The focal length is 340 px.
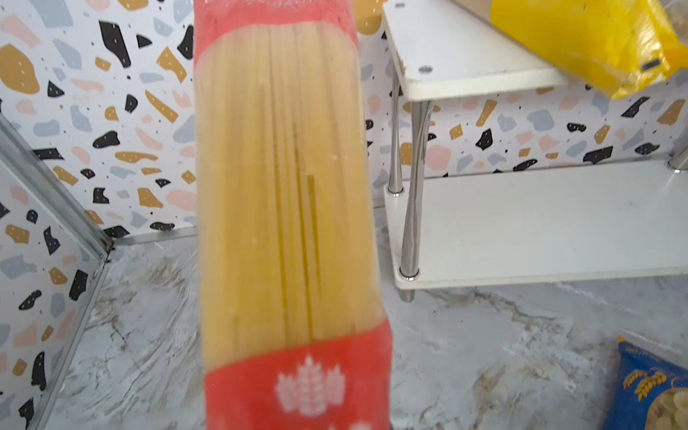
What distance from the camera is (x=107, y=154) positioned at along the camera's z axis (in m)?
0.557

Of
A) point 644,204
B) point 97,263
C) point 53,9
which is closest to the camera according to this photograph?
point 53,9

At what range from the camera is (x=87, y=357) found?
0.517 metres

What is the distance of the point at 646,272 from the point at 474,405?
11.30 inches

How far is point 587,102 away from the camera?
0.625 m

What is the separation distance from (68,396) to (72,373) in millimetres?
34

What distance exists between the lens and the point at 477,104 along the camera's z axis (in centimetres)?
59.9

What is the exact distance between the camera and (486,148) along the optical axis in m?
0.668

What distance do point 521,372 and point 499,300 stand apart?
9.9 cm

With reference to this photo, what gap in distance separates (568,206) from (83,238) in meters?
0.870

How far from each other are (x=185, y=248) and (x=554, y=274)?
2.020 feet

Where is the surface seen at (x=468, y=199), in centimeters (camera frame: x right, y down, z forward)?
(20.7, -2.3, 57.6)

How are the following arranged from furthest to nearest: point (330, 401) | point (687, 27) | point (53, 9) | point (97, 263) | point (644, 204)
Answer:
point (97, 263) > point (644, 204) > point (53, 9) > point (687, 27) > point (330, 401)

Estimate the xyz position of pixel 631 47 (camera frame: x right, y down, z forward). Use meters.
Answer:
(0.182, -0.100, 0.221)

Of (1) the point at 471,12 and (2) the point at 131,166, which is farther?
(2) the point at 131,166

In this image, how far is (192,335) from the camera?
52.8 centimetres

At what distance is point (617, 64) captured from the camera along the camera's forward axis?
0.735 ft

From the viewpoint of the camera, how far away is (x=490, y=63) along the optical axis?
287 mm

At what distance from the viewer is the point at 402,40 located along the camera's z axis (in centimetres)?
33.4

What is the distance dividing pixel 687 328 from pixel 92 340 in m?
0.876

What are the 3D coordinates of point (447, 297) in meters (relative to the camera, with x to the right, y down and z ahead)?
(0.159, 0.119, 0.538)

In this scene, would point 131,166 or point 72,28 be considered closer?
point 72,28
